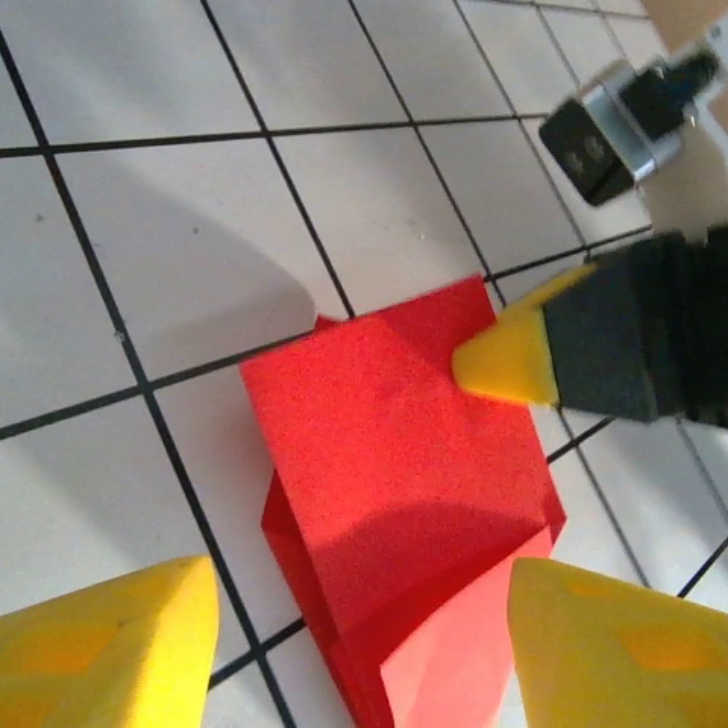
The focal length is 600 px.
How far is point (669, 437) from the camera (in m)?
0.367
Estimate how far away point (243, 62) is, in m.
0.292
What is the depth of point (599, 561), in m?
0.301
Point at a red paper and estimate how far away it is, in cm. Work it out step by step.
Position in the image: (413, 486)
Opposite edges: (281, 565), (548, 474)
Apparent size = √((548 - 281)² + (565 - 474)²) = 282 px
Actual size ≈ 10.7 cm
Distance = focal length × actual size / apparent size = 600 × 10.7 / 282 = 22.8 cm
